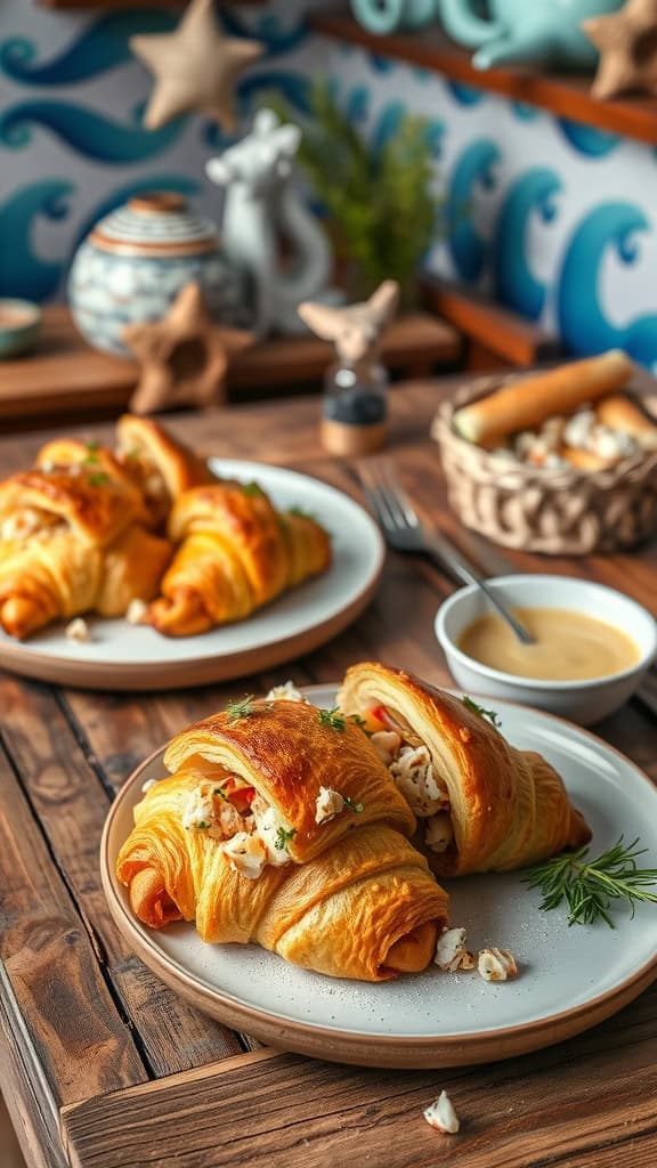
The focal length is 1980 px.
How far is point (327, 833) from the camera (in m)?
0.844
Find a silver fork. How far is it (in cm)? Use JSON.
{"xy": [420, 535], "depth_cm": 118.6}
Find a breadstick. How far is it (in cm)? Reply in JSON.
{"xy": [543, 396], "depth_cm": 121.4}
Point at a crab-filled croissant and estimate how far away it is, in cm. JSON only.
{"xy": [285, 844], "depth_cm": 84.2}
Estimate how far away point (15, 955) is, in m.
0.886
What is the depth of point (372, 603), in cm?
112.7
